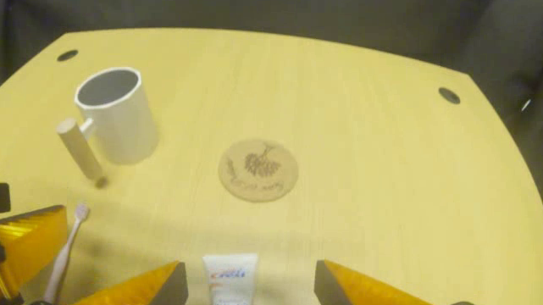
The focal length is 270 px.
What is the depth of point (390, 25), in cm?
53.4
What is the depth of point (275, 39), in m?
0.607
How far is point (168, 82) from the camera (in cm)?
45.9
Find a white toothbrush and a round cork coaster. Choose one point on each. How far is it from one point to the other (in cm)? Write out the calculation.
White toothbrush: pixel (81, 207), depth ≈ 25.9 cm
Round cork coaster: pixel (258, 165), depth ≈ 32.8 cm
Gap in the image plane ≈ 21.0 cm
Depth gap = 32.8 - 25.9 = 6.9 cm
Straight-line distance = √(gap in the image plane² + depth gap²) = √(21.0² + 6.9²) = 22.1 cm
